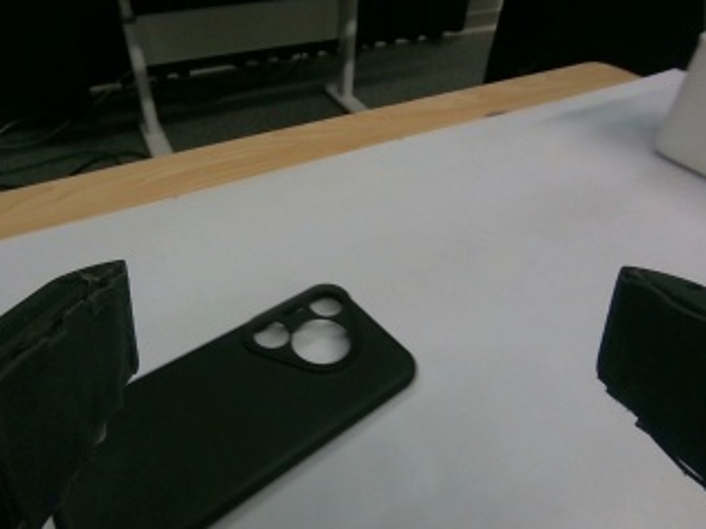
Please determine whether pixel 107,159 is closer to the camera than pixel 65,351. (Y/N) N.
How far does pixel 585,210 lie from the point of view of this shot? 14.1 inches.
For the log: distance between pixel 662,131 and pixel 65,351? 18.8 inches.
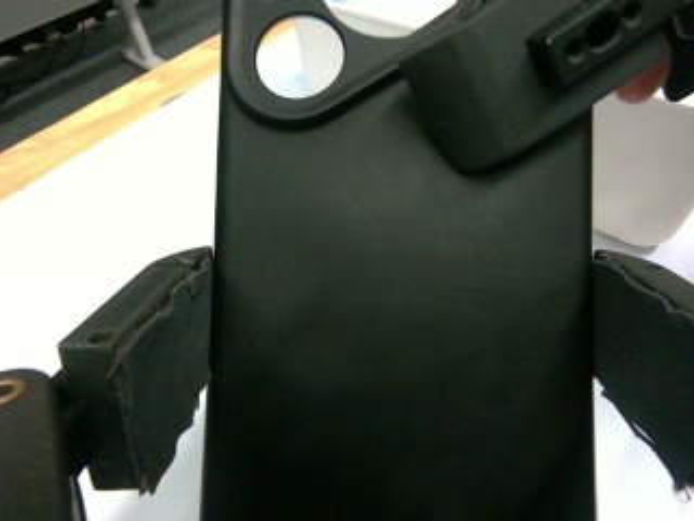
Please determine whether pixel 85,144 is closer to the camera than pixel 335,409. (Y/N) N.
How far does pixel 530,324 lie from the point of view of this shot? 3.2 inches.
For the log: distance between pixel 61,51 and pixel 335,409? 87.5 inches.
